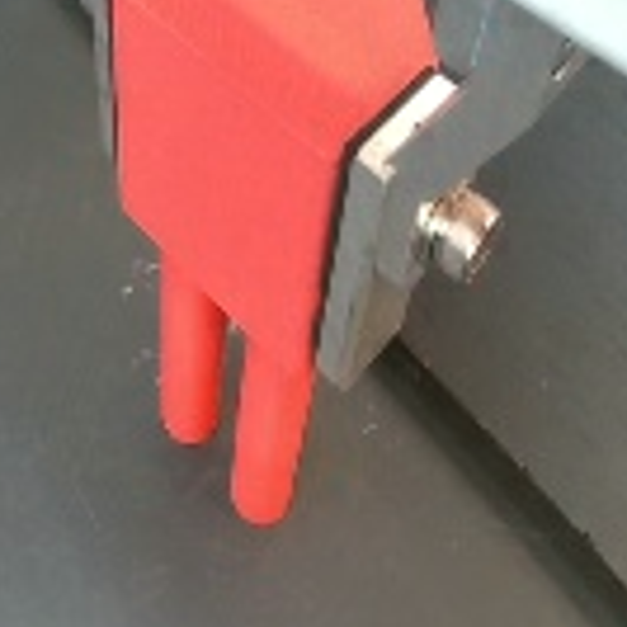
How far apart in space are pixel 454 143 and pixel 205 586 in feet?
0.362

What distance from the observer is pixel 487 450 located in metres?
0.216

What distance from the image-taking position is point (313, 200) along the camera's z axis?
0.120 metres

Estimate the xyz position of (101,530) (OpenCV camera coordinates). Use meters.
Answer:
(-0.054, 0.042, 0.183)

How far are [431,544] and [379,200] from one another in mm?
106

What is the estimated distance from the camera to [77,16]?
0.291 metres

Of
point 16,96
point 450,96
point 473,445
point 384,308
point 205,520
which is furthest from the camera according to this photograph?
point 16,96

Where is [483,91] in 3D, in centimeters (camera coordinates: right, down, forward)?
(2.2, -2.2, 10.3)

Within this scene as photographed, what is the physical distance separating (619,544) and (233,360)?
10.6cm

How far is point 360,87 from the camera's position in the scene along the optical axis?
0.408 ft

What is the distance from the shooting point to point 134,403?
20.4cm

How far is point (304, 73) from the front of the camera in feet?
0.409

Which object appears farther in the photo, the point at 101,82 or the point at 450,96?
the point at 101,82

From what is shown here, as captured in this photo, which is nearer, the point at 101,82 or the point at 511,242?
the point at 101,82

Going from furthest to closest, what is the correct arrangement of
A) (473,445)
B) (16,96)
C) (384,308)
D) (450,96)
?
(16,96) > (473,445) > (384,308) > (450,96)

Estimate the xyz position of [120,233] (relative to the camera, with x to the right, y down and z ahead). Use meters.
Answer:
(-0.063, -0.020, 0.236)

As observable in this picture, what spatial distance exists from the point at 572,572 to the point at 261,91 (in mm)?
134

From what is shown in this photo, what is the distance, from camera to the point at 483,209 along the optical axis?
0.373 feet

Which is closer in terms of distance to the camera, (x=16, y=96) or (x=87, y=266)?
(x=87, y=266)

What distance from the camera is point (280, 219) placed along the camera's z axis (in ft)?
0.416

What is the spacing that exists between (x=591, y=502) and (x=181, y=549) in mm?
102

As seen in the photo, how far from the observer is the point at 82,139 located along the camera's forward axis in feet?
0.840

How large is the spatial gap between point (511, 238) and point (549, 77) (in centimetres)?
10.8
